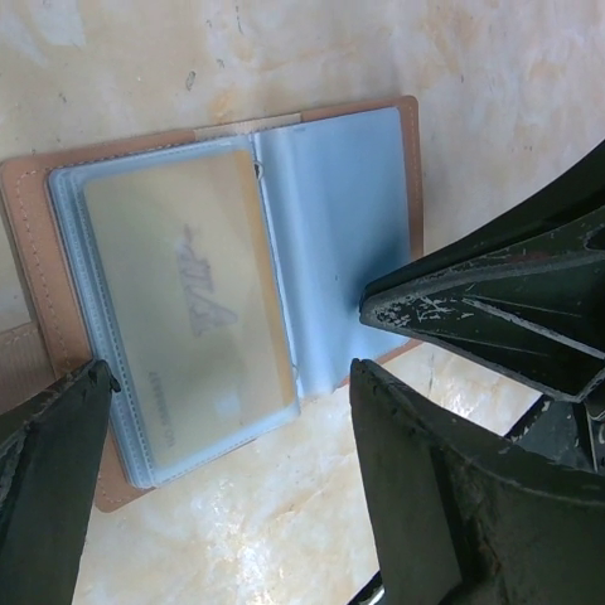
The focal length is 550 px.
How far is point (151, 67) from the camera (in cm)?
15.9
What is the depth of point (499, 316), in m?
0.19
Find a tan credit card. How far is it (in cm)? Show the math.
Pixel: (177, 219)
Edge pixels: (165, 164), (224, 439)
Size in the image = sqrt((224 - 165)^2 + (439 - 164)^2) = 281 px
Physical size ≈ 8.8 cm
Depth = focal length * physical size / size in the image = 550 * 8.8 / 281 = 17.2 cm
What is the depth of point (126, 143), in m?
0.16
